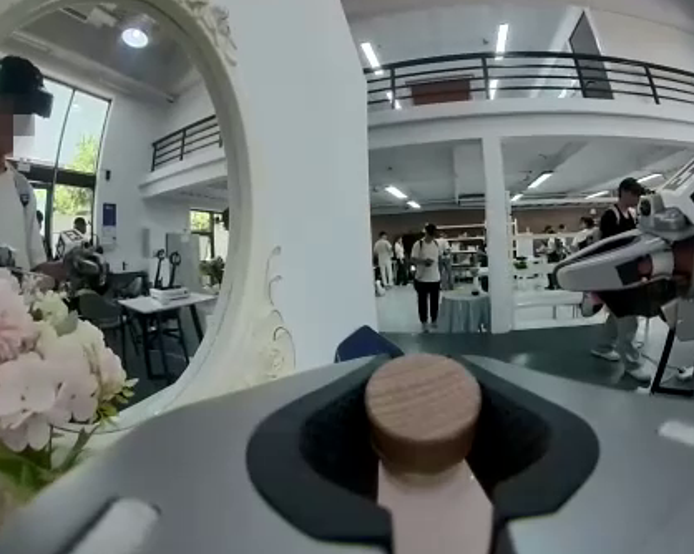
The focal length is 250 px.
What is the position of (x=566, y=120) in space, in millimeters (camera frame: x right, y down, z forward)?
(2510, -1839, 1840)

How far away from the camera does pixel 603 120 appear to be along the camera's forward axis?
162.8cm

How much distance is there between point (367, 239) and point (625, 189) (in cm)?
160.3

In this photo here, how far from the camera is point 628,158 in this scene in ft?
6.581

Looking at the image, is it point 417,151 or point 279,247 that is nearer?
point 279,247

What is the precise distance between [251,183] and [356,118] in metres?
0.736

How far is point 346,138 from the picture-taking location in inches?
33.60

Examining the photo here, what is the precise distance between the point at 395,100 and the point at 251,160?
3100mm

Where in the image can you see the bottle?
[435,531]

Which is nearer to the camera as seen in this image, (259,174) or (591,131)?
(259,174)

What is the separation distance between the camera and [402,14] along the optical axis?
2.538 meters

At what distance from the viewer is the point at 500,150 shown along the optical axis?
222.5 cm

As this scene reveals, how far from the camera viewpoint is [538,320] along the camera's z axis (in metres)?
2.670

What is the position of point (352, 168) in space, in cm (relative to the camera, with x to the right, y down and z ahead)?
(1.0, -42.2, 92.9)

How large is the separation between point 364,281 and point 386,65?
3.294 metres

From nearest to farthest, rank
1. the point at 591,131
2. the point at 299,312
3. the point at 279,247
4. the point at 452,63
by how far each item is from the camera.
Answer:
the point at 279,247 < the point at 299,312 < the point at 591,131 < the point at 452,63

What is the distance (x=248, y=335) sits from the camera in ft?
1.472

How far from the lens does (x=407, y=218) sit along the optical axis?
5.061 m
